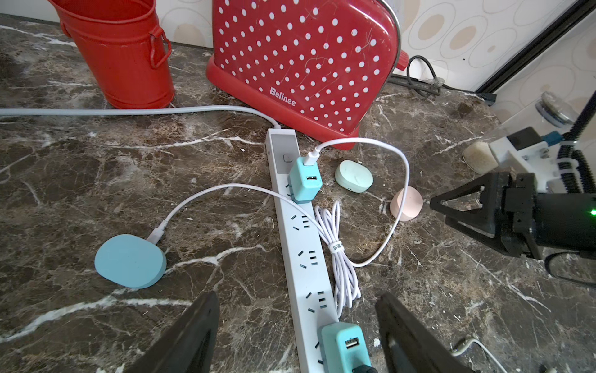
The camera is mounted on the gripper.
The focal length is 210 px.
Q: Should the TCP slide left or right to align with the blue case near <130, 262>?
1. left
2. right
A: 1. left
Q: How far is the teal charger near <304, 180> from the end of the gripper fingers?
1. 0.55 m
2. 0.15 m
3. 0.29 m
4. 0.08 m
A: 2. 0.15 m
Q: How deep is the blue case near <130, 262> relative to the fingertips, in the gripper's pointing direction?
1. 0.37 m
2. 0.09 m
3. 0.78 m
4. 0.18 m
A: 2. 0.09 m
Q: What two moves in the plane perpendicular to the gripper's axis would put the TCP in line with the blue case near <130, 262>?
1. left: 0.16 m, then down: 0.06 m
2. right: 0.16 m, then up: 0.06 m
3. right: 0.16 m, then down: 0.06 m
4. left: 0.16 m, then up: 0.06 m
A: 1. left: 0.16 m, then down: 0.06 m
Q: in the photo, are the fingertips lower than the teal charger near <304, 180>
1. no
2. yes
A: 2. yes
